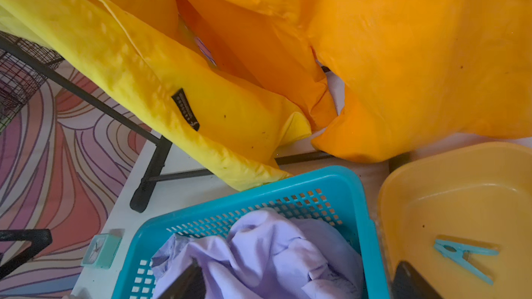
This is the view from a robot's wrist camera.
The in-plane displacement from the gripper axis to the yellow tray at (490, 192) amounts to 217 millimeters right and 101 millimeters down.
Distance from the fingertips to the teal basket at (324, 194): 211 millimeters.
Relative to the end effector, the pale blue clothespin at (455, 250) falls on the right.
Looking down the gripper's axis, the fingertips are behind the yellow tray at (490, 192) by 171 millimeters.
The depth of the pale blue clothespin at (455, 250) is 277 millimeters.
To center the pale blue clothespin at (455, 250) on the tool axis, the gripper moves 168 millimeters right and 145 millimeters down.
